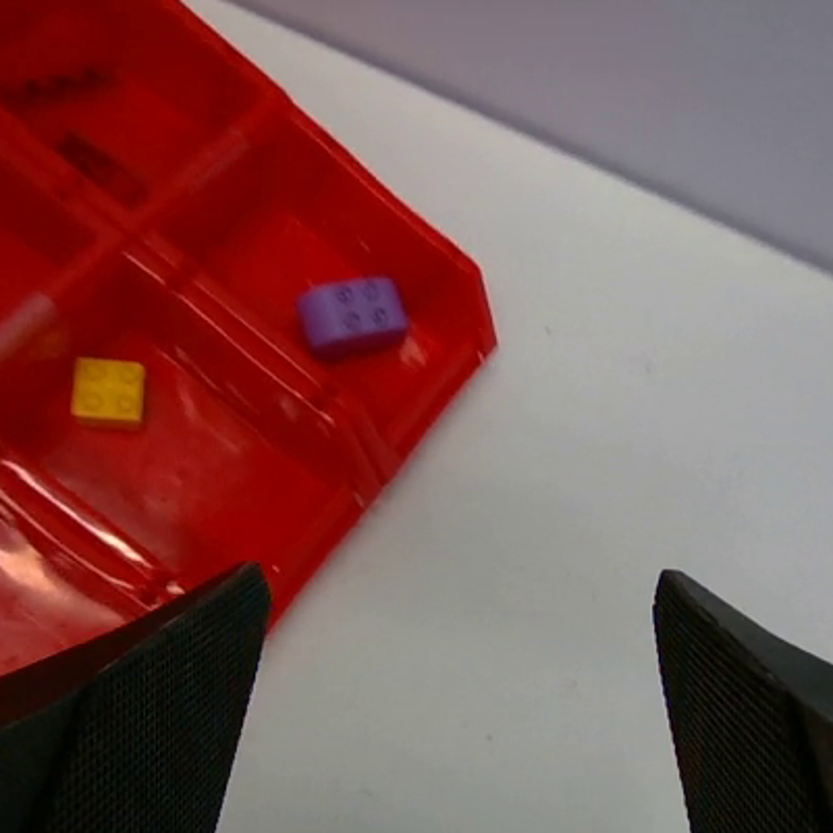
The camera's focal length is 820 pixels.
From this view, does the purple brick at (354, 314) appear wider than 0.1 m? (yes/no)

no

Look at the purple brick at (354, 314): is the yellow brick at (111, 391) to its left or its right in the photo?

left

